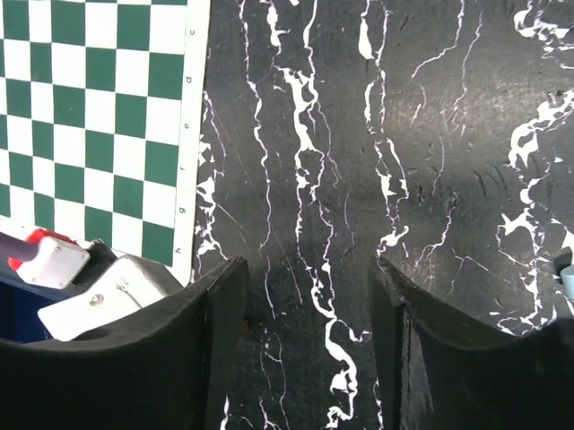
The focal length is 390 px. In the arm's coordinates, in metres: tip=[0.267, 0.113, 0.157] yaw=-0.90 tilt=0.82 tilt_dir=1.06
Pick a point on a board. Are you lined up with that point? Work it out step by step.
Board: at (74, 82)
Going straight down, the gripper lands at: (386, 218)
Error right in the picture ≈ -0.294 m
Error up in the picture ≈ 0.117 m
Picture right, in the arm's axes = (cos(yaw), sin(yaw)) = (cos(-0.90), sin(-0.90)) = (0.622, -0.783)
Picture up, in the arm's axes = (-sin(yaw), cos(yaw)) = (0.783, 0.622)
Move = error right · picture right + error up · picture up = -0.294 · (0.622, -0.783) + 0.117 · (0.783, 0.622) = (-0.091, 0.303) m
New position = tip + move = (0.267, 0.113) + (-0.091, 0.303) = (0.176, 0.416) m
Distance to move = √((-0.091)² + 0.303²) = 0.316 m
Lined up (within 0.02 m)? 0.316 ≥ 0.02, so no
